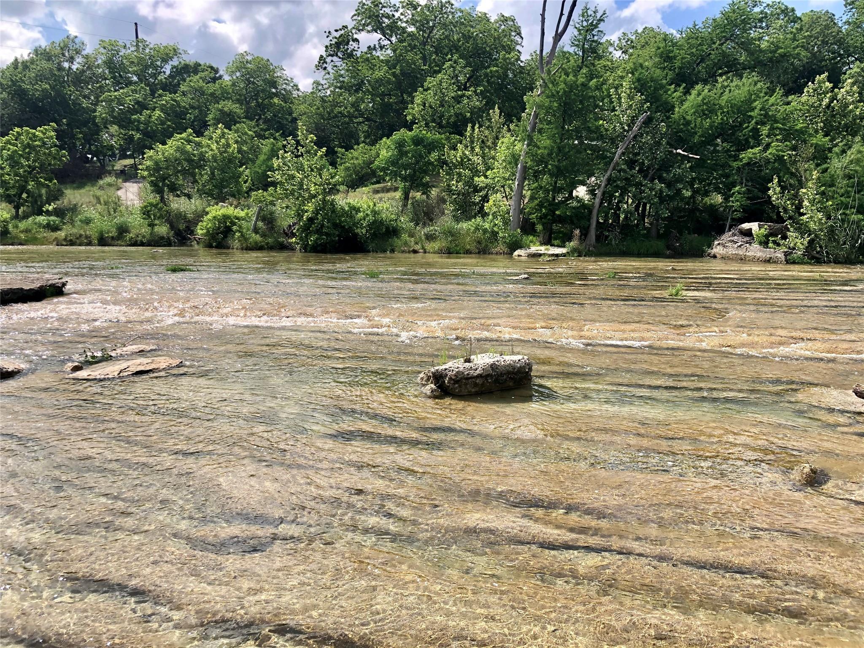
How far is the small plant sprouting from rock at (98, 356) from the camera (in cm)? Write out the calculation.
Opposite edges: (81, 360), (112, 358)
Physical size ≈ 35.6 cm
Size in the image = sqrt((112 - 81)^2 + (360 - 358)^2) = 31 px
Focal length ≈ 700 px
Depth = focal length * physical size / size in the image = 700 * 35.6 / 31 = 803.9 cm
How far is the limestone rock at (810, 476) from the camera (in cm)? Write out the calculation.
Opposite edges: (794, 469), (825, 483)
Physical size ≈ 20.9 cm
Size in the image = sqrt((825 - 794)^2 + (483 - 469)^2) = 34 px
Depth = focal length * physical size / size in the image = 700 * 20.9 / 34 = 430.3 cm
